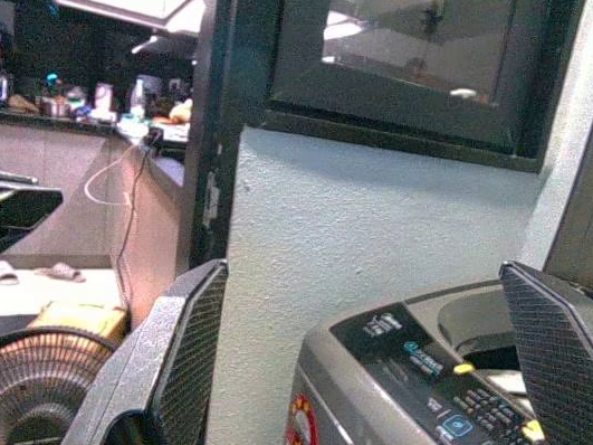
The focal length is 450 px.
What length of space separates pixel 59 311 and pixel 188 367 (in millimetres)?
1640

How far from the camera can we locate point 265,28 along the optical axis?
1.720 ft

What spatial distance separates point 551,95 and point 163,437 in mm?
869

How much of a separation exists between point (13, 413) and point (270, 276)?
53.1 centimetres

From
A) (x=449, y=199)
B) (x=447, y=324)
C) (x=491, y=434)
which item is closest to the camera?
(x=491, y=434)

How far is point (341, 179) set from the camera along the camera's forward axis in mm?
618

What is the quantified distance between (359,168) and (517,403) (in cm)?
36.5

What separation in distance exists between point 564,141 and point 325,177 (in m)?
0.494

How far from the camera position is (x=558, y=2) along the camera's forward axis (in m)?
0.746

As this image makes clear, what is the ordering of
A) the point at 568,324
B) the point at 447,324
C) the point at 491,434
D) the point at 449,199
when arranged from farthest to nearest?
the point at 449,199 > the point at 447,324 > the point at 491,434 > the point at 568,324

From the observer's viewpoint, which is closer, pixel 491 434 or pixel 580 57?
pixel 491 434

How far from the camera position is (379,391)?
0.361 m

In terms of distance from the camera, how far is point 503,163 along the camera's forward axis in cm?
74.6

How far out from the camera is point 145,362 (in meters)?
0.077

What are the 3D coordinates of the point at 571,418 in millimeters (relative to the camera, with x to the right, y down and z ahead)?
(49, 35, 79)

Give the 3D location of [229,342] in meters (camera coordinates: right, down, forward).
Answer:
(-0.084, 0.151, 0.581)

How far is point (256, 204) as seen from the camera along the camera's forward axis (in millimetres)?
562

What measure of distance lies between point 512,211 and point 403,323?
42.3cm

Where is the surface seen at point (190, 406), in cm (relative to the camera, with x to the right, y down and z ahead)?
(-1.9, 3.3, 8.2)

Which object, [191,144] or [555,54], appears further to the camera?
[555,54]

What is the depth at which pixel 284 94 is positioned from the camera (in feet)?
1.836

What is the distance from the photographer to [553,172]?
0.804 metres

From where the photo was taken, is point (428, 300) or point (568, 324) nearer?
point (568, 324)
